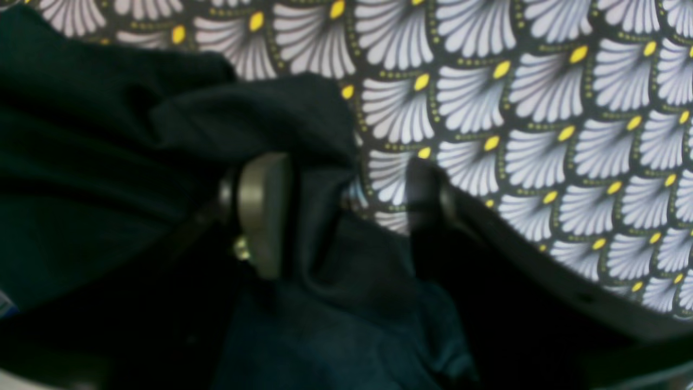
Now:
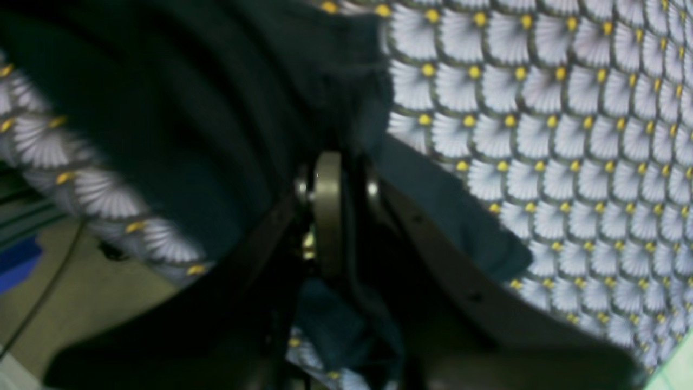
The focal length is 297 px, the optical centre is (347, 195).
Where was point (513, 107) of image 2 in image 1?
[497, 121]
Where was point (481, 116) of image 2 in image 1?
[443, 145]
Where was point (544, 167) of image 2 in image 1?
[557, 198]
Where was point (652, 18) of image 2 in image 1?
out of view
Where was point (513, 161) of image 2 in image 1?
[504, 198]
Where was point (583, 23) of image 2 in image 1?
out of view
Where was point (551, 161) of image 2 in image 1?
[569, 189]
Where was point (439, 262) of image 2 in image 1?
on the gripper
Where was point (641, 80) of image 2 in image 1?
out of view
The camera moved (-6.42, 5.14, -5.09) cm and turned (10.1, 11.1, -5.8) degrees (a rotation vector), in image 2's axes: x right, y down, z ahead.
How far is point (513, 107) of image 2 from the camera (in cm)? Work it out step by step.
Match in image 1: (497, 121)
Lens distortion: small
With the camera's turn undone = (497, 121) rotated by (-10.1, -11.1, 5.8) degrees = (431, 189)
Disparity in x = 431 - 513 = -82 px
Pixels from centre = 431 - 347 = 84 px
Depth = (focal length × move right - pixels from centre × move ahead) / disparity = (297 × (-6.42) - 84 × (-5.09)) / (-82) = (-1906.74 - (-427.56)) / (-82) = -1479.18 / (-82) = 18.0 cm
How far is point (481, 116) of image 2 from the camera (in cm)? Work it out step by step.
Match in image 1: (443, 145)
Lens distortion: small
With the camera's turn undone = (443, 145) rotated by (-10.1, -11.1, 5.8) degrees = (383, 205)
Disparity in x = 383 - 481 = -98 px
Pixels from centre = 383 - 347 = 36 px
Depth = (focal length × move right - pixels from centre × move ahead) / disparity = (297 × (-6.42) - 36 × (-5.09)) / (-98) = (-1906.74 - (-183.24)) / (-98) = -1723.5 / (-98) = 17.6 cm
